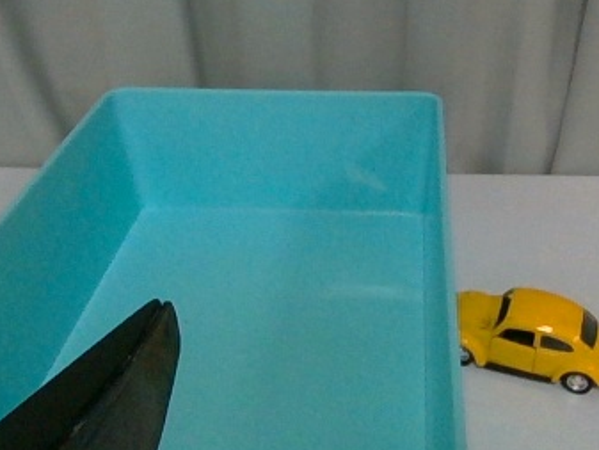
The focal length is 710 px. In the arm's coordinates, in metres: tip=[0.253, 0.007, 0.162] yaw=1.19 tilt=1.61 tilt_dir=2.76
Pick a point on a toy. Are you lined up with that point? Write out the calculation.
Toy: at (537, 337)
Spot straight below the gripper: below the picture
Gap right in the picture: about 0.080 m
Gap up in the picture: about 0.226 m
Picture right, in the arm's axes = (cos(yaw), sin(yaw)) = (cos(1.19), sin(1.19)) = (0.372, 0.928)
Picture up, in the arm's axes = (-sin(yaw), cos(yaw)) = (-0.928, 0.372)
Move = gap right * picture right + gap up * picture up = 0.080 * (0.372, 0.928) + 0.226 * (-0.928, 0.372) = (-0.180, 0.158) m
New position = tip + move = (0.253, 0.007) + (-0.180, 0.158) = (0.073, 0.165) m
Length of the move = sqrt((-0.180)^2 + 0.158^2) = 0.240 m
Lined up (within 0.02 m)? 0.240 >= 0.02, so no
